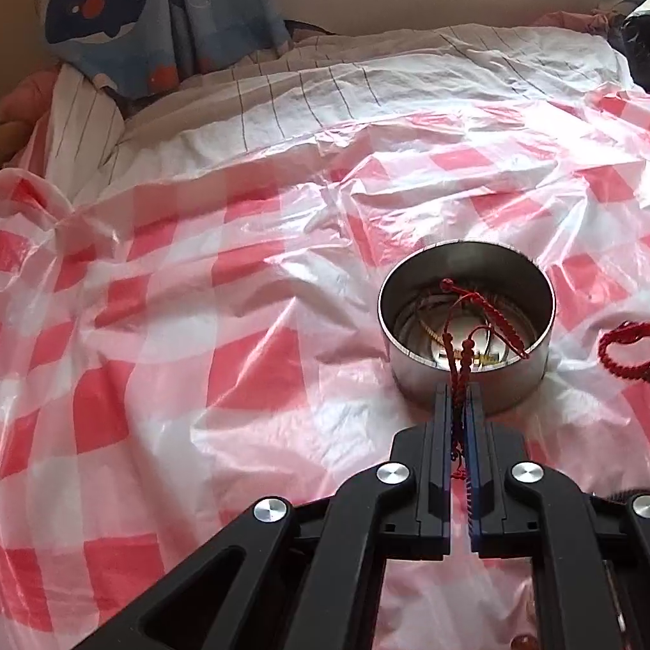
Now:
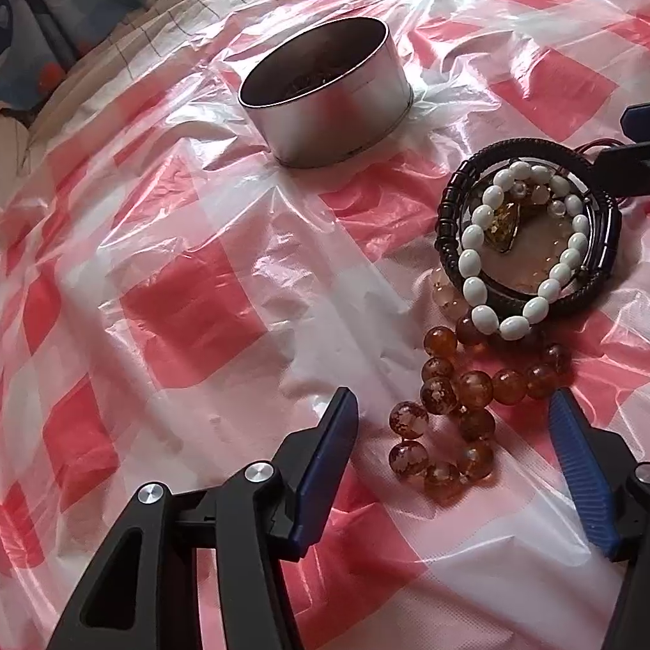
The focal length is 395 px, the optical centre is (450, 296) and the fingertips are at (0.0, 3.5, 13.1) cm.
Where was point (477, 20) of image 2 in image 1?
[621, 275]
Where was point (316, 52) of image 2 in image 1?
[463, 263]
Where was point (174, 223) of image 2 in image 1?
[288, 449]
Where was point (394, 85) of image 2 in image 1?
[540, 357]
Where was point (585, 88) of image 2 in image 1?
out of view
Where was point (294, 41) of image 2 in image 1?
[444, 248]
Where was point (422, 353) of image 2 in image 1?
[507, 649]
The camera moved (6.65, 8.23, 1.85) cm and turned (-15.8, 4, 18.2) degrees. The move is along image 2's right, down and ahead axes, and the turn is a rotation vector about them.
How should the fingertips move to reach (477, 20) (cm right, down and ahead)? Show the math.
Match in image 1: (621, 275)
Lens distortion: too large to triangulate
Estimated depth ≈ 24.1 cm
Right of the camera ≈ 2.0 cm
Down from the camera ≈ -20.5 cm
Offset = (right, down, depth) - fingertips = (2.0, -20.5, 24.1) - (0.0, 3.5, 13.1) = (2.0, -24.0, 11.0) cm
Between the fingers? no
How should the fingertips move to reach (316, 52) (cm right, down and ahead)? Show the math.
Match in image 1: (463, 263)
Lens distortion: too large to triangulate
Estimated depth ≈ 22.2 cm
Right of the camera ≈ -9.2 cm
Down from the camera ≈ -16.8 cm
Offset = (right, down, depth) - fingertips = (-9.2, -16.8, 22.2) - (0.0, 3.5, 13.1) = (-9.2, -20.3, 9.1) cm
Between the fingers? no
